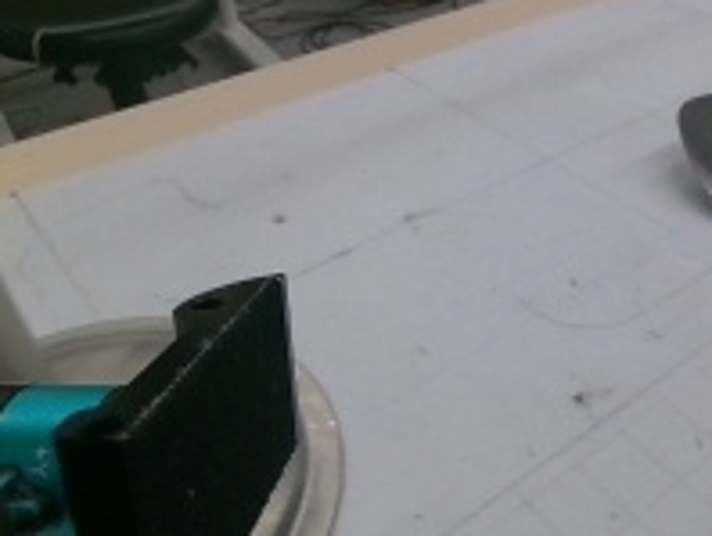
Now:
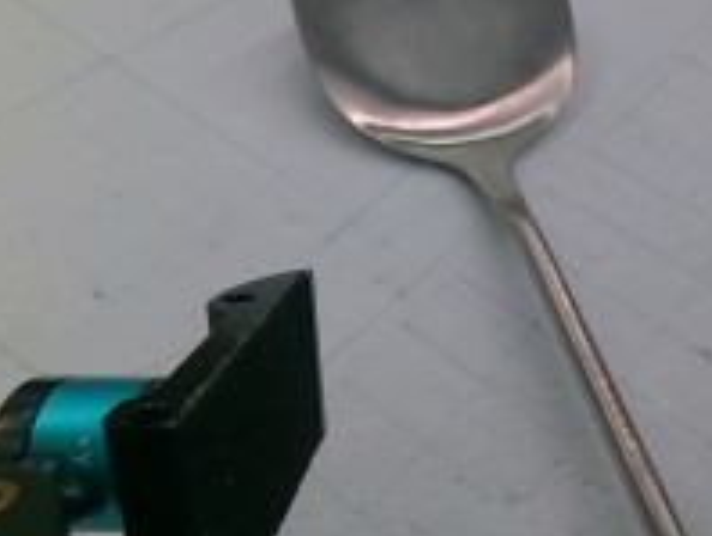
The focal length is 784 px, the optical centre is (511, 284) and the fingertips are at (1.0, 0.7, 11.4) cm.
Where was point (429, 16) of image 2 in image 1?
out of view
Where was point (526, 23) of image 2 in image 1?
out of view
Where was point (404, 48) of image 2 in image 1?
out of view
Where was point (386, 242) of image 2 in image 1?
out of view
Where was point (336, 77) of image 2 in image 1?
[708, 174]
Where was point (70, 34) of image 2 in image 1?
[521, 143]
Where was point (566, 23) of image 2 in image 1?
out of view
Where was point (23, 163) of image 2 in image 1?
[512, 210]
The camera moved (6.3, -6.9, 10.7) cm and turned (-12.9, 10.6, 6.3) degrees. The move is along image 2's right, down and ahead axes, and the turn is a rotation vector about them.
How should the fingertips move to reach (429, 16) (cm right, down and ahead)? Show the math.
Same point in image 1: out of view, so can't triangulate
Estimated depth ~ 22.7 cm
Right of the camera = (x - centre x) * depth / focal length = (429 - 511) * 22.7 / 784 = -2.4 cm
Down from the camera = (y - centre y) * depth / focal length = (16 - 284) * 22.7 / 784 = -7.8 cm
Offset = (right, down, depth) - fingertips = (-2.4, -7.8, 22.7) - (1.0, 0.7, 11.4) = (-3.4, -8.5, 11.3) cm
Between the fingers? no
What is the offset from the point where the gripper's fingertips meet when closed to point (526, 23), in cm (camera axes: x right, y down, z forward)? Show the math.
Same point in image 1: out of view, so can't triangulate
Estimated depth ~ 23.0 cm
Right of the camera = (x - centre x) * depth / focal length = (526 - 511) * 23.0 / 784 = 0.4 cm
Down from the camera = (y - centre y) * depth / focal length = (23 - 284) * 23.0 / 784 = -7.7 cm
Offset = (right, down, depth) - fingertips = (0.4, -7.7, 23.0) - (1.0, 0.7, 11.4) = (-0.6, -8.4, 11.6) cm
Between the fingers? no
